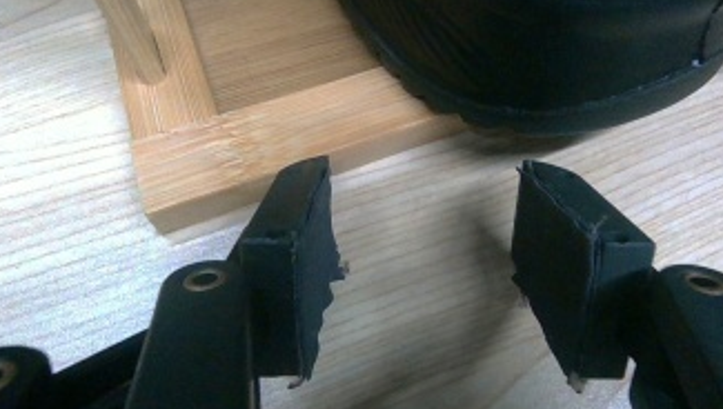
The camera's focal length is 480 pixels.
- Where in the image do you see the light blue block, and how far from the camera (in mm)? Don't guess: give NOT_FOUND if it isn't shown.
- NOT_FOUND
